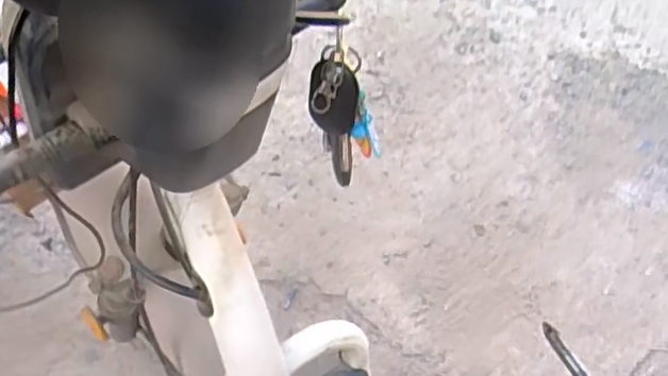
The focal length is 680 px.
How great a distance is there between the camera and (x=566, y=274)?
1.167 metres

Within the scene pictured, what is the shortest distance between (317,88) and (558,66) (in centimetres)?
117.6

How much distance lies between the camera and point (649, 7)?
5.359 feet

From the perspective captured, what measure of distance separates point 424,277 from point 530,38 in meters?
0.699

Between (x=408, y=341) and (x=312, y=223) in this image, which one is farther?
(x=312, y=223)

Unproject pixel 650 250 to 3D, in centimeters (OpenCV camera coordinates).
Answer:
(56.5, 11.1, 121.0)

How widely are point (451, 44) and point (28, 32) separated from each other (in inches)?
50.80

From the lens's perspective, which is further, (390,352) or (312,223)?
(312,223)

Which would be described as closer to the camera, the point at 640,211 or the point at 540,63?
the point at 640,211

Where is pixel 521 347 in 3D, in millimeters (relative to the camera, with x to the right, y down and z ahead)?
(299, 255, 1080)

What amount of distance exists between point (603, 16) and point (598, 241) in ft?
2.183

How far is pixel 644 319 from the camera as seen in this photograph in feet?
3.682

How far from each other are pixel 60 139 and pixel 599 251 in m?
1.045

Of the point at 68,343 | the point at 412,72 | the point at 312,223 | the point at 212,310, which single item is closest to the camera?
the point at 212,310

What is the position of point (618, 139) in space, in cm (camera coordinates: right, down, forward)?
(57.6, -9.8, 137.1)

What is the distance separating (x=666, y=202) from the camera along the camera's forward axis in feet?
4.171

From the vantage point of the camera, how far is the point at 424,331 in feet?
3.600

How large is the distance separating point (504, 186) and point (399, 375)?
1.434 feet

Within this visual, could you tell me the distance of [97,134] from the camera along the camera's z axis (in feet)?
1.256

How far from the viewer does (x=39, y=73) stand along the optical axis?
34.1cm

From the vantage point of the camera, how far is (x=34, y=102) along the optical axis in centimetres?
36.1

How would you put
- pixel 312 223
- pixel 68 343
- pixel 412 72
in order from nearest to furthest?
pixel 68 343
pixel 312 223
pixel 412 72

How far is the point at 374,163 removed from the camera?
131.8cm
